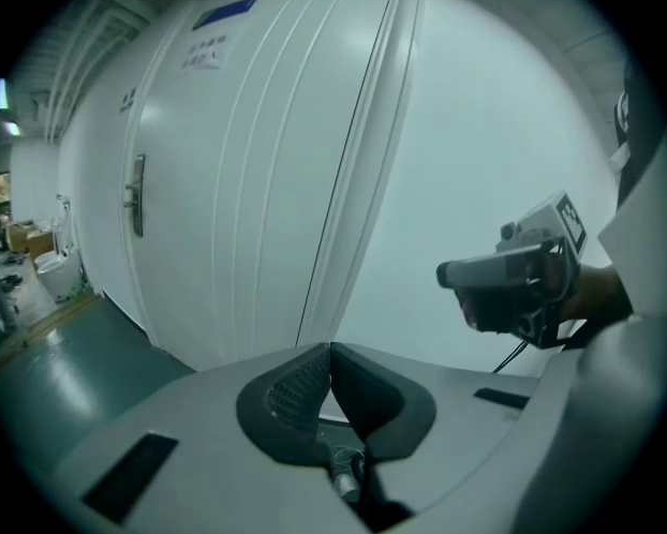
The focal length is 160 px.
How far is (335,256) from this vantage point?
409 millimetres

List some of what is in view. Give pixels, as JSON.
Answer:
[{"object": "lever handle", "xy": [134, 194]}]

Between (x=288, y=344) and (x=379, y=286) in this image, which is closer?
(x=379, y=286)

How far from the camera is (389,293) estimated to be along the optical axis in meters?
0.43

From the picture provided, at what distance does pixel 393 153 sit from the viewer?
0.32m

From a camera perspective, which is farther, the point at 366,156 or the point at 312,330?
the point at 312,330

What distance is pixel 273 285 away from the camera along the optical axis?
1.511 feet

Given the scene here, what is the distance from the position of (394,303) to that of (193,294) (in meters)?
0.73

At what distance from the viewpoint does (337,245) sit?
39.9 centimetres

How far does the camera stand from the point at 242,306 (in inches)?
19.80

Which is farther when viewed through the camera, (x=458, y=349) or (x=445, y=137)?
(x=458, y=349)

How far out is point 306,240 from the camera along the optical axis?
40.5 centimetres

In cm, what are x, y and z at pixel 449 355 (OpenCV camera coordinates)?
(42.6, 32.6, 47.9)

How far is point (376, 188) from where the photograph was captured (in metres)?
0.35

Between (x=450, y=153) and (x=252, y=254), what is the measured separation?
0.59m

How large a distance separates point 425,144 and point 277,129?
365 mm

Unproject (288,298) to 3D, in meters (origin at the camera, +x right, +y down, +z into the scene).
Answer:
(-0.132, 0.095, 0.468)

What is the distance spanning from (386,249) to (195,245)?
0.60m
